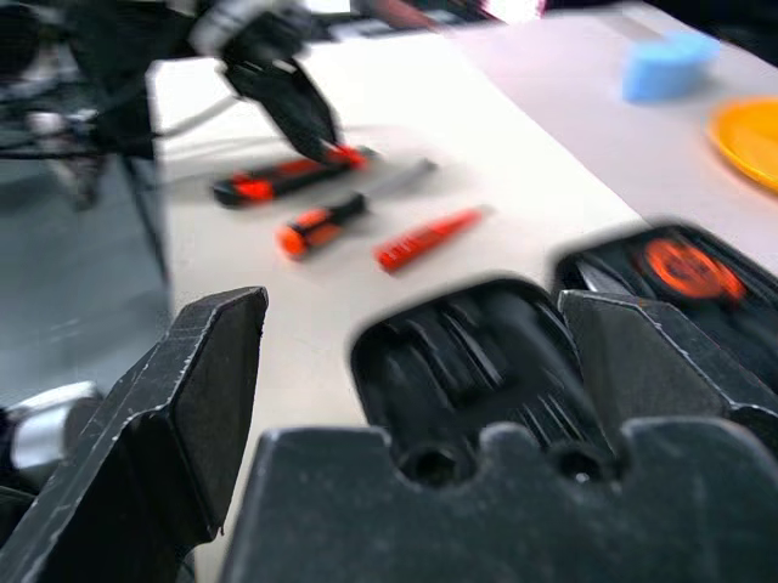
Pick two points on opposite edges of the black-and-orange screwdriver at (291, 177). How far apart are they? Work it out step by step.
Physical size ≈ 14.7 cm
Edges: (215, 197), (373, 156)
Apparent size = √((373 − 215)² + (197 − 156)²) = 163 px
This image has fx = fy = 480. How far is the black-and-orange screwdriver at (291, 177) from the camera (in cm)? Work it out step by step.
Depth = focal length × physical size ÷ apparent size = 480 × 14.7 ÷ 163 = 43.3 cm
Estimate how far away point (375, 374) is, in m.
0.280
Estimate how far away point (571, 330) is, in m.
0.102
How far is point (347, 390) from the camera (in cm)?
28.5
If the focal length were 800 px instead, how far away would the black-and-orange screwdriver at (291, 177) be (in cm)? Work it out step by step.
Depth = focal length × physical size ÷ apparent size = 800 × 14.7 ÷ 163 = 72.1 cm
